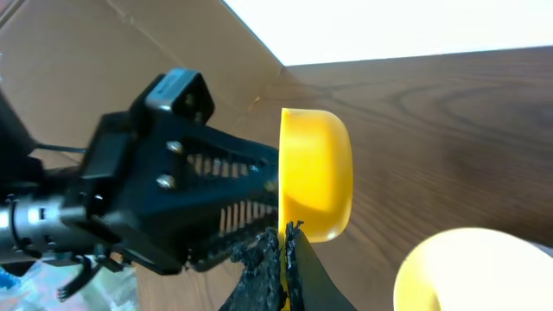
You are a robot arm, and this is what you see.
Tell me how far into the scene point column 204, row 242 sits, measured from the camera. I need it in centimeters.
17.5 centimeters

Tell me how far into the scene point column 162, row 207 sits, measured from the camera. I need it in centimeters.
12.6 centimeters

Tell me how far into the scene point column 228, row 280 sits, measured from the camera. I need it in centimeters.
52.7 centimeters

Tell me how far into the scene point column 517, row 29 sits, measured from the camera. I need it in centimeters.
36.8 centimeters

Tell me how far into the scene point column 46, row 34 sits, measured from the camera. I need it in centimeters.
66.2 centimeters

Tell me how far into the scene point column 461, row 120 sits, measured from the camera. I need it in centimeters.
38.2 centimeters

